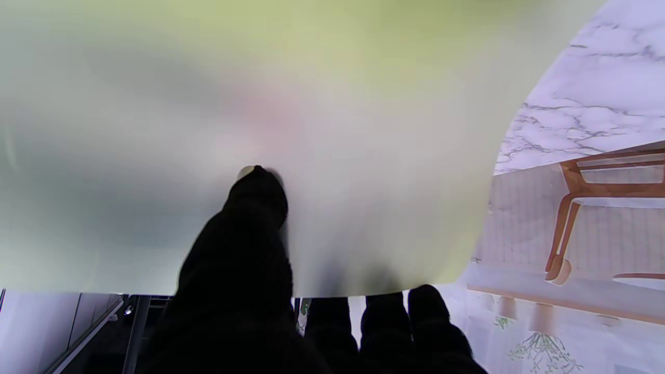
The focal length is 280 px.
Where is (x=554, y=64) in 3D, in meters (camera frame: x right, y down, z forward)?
(0.156, -0.092, 0.193)

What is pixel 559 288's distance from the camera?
480 millimetres

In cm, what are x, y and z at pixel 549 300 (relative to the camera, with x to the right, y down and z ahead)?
(38.8, 17.7, 48.8)

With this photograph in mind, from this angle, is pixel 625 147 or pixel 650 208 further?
pixel 650 208

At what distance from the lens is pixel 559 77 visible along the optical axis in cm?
20.4

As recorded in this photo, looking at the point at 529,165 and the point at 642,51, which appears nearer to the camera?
the point at 642,51

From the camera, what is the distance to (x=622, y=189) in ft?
1.424

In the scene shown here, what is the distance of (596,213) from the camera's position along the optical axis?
0.458 meters

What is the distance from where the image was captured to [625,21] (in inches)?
6.01

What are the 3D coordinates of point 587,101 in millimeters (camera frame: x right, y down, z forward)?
(209, -78, 224)

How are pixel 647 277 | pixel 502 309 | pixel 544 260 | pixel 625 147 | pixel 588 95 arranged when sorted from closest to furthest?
pixel 588 95
pixel 625 147
pixel 647 277
pixel 544 260
pixel 502 309

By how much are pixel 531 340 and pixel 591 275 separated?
0.148 m

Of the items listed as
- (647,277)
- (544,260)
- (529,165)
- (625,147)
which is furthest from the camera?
(544,260)

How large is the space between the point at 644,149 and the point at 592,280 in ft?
0.697

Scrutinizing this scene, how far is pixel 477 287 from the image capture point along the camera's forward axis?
1.896ft

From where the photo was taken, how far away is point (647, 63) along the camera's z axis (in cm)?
17.8

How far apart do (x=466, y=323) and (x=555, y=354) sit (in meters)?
0.150

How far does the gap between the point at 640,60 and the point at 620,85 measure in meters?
0.028

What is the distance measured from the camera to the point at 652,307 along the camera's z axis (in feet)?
1.282

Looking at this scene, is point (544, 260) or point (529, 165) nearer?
point (529, 165)

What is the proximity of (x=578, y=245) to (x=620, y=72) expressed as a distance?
1.286 feet

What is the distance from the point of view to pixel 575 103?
0.229 meters

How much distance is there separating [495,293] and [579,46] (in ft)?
1.647
